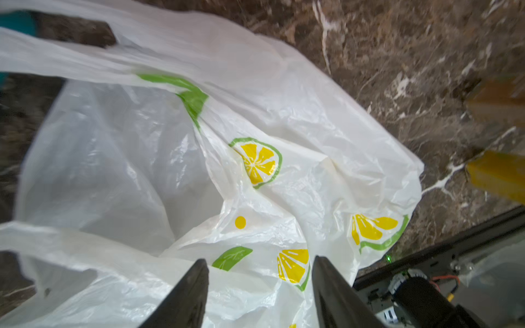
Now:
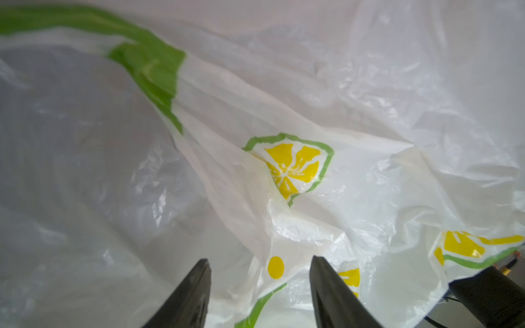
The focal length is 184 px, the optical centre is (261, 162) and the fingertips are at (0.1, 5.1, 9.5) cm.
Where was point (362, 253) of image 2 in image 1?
[310, 239]
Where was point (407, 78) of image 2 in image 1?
[314, 116]
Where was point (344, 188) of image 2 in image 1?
[292, 183]
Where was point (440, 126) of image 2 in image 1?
[337, 145]
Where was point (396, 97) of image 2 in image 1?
[311, 126]
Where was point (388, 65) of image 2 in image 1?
[303, 109]
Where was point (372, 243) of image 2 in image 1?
[317, 233]
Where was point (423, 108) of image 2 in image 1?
[326, 133]
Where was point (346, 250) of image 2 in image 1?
[297, 234]
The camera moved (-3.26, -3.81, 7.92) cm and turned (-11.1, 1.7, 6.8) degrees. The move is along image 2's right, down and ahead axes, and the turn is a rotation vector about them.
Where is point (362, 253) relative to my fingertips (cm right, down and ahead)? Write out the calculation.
In image 1: (310, 239)
Lens distortion: small
Corrected for the turn = (310, 239) rotated by (11.1, -1.7, -6.8) degrees = (308, 194)
Shift in y = 194 - 253 = -59 px
Pixels from centre = 194 - 162 = 32 px
Depth = (focal length * move down - pixels from centre * move ahead) / shift = (184 * (-3.81) - 32 * 7.92) / (-59) = (-701.04 - 253.44) / (-59) = -954.48 / (-59) = 16.2 cm
Right of the camera ~ 8.9 cm
Down from the camera ~ 7.5 cm
Offset = (right, down, depth) - fingertips = (8.9, 7.5, 16.2) - (0.1, 5.1, 9.5) = (8.8, 2.4, 6.7) cm
Between the fingers? no
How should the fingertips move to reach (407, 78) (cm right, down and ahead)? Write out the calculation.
In image 1: (314, 116)
Lens distortion: small
Corrected for the turn = (314, 116) rotated by (11.1, -1.7, -6.8) degrees = (303, 70)
Shift in x = 303 - 407 = -104 px
Pixels from centre = 303 - 261 = 42 px
Depth = (focal length * move right - pixels from centre * move ahead) / shift = (184 * (-3.26) - 42 * 7.92) / (-104) = (-599.84 - 332.64) / (-104) = -932.48 / (-104) = 9.0 cm
Right of the camera ~ 7.1 cm
Down from the camera ~ -3.9 cm
Offset = (right, down, depth) - fingertips = (7.1, -3.9, 9.0) - (0.1, 5.1, 9.5) = (7.0, -9.0, -0.5) cm
Between the fingers? no
